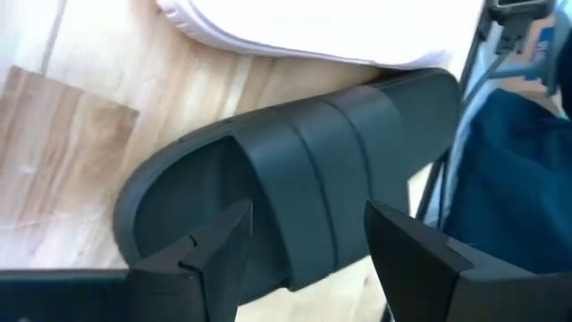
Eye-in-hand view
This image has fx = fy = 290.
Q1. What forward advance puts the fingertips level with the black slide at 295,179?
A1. approx. 4cm

